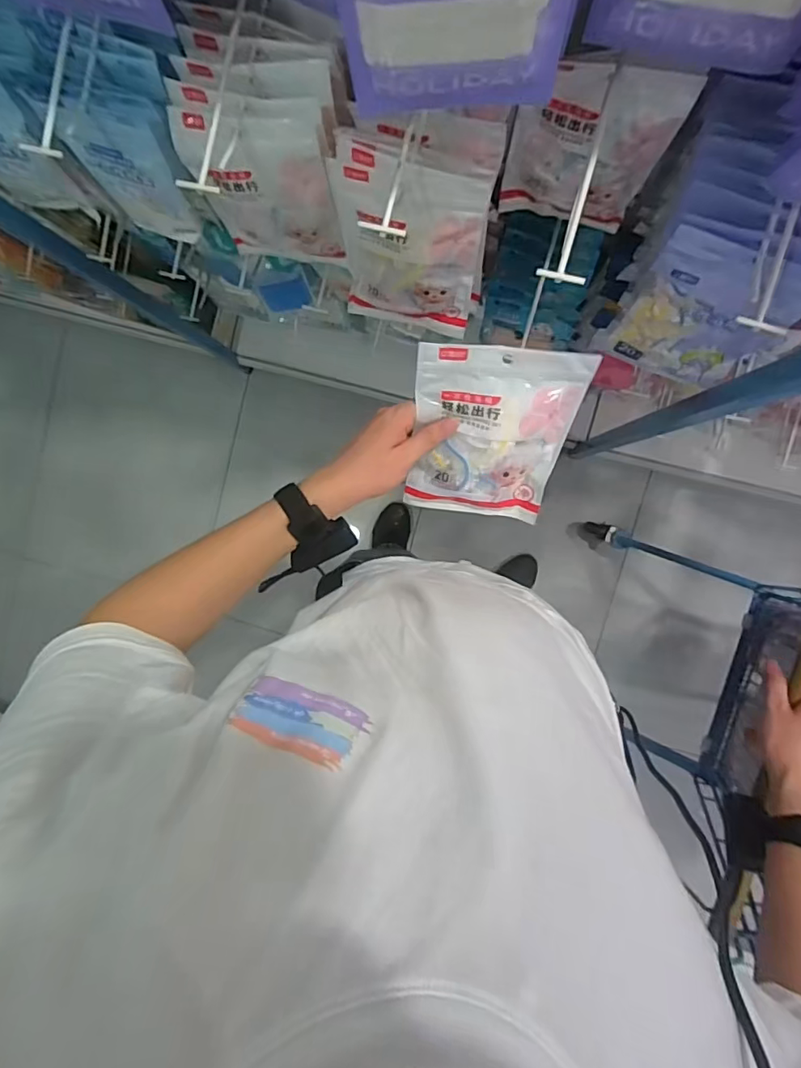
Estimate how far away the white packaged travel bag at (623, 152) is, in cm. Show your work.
Edge pixels: (518, 108), (674, 138)
Physical size: about 17.6 cm
Apparent size = sqrt((674 - 518)^2 + (138 - 108)^2) = 159 px
Focal length: about 530 px
Distance from the camera = focal length * physical size / apparent size = 530 * 17.6 / 159 = 58.7 cm
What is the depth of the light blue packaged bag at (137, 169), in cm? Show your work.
Edge pixels: (73, 101), (192, 244)
Physical size: about 21.9 cm
Apparent size = sqrt((192 - 73)^2 + (244 - 101)^2) = 186 px
Distance from the camera = focal length * physical size / apparent size = 530 * 21.9 / 186 = 62.4 cm
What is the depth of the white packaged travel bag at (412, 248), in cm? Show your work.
Edge pixels: (412, 162), (412, 326)
Physical size: about 18.5 cm
Apparent size = 326 - 162 = 164 px
Distance from the camera = focal length * physical size / apparent size = 530 * 18.5 / 164 = 59.8 cm
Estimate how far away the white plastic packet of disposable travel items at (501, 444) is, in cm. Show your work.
Edge pixels: (417, 349), (599, 366)
Physical size: about 18.7 cm
Apparent size = sqrt((599 - 417)^2 + (366 - 349)^2) = 183 px
Distance from the camera = focal length * physical size / apparent size = 530 * 18.7 / 183 = 54.2 cm
